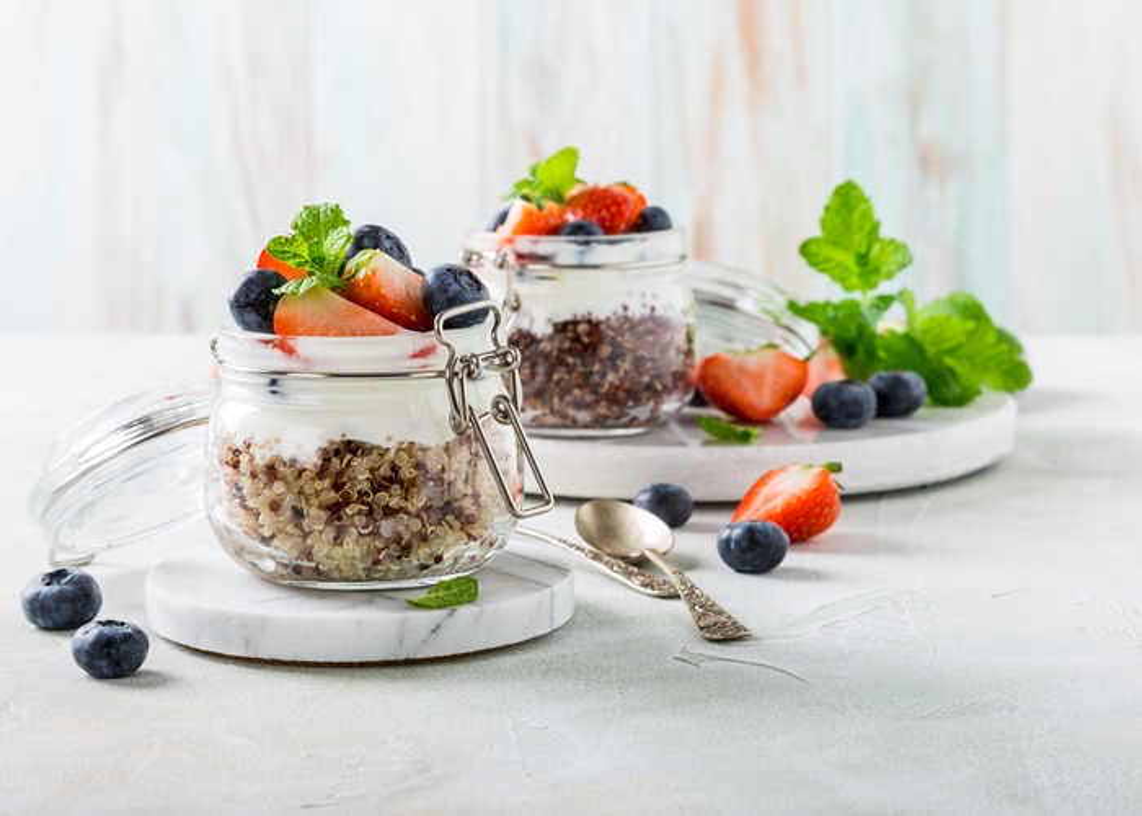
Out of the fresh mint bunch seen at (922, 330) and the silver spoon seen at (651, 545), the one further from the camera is the fresh mint bunch.
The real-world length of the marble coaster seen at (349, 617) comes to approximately 4.6 inches.
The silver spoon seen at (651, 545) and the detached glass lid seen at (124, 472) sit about 6.6 inches from each other.
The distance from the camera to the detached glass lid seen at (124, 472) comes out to 31.2 inches.
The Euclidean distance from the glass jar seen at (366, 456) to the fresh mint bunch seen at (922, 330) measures 15.7 inches.
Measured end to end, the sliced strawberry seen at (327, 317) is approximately 1.4 inches.
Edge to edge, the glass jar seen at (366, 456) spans 3.5 inches.
